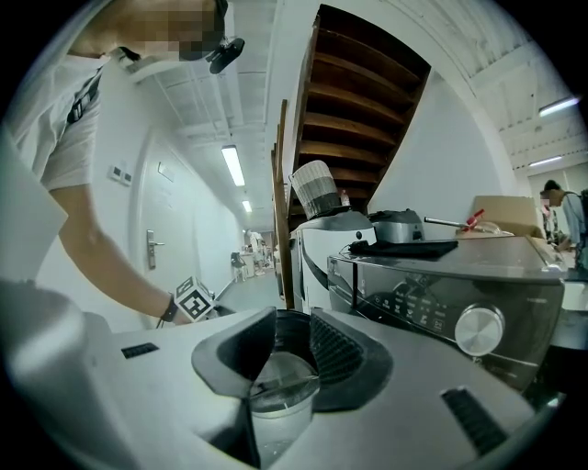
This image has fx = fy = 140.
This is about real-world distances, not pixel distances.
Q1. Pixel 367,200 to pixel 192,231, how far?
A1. Approx. 258.0 centimeters.

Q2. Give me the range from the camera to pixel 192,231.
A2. Approx. 165.2 centimeters.

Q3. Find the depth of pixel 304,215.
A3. Approx. 195.7 centimeters.

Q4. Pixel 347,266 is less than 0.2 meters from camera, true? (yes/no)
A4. No.

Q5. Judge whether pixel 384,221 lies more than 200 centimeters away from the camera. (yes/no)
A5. No.

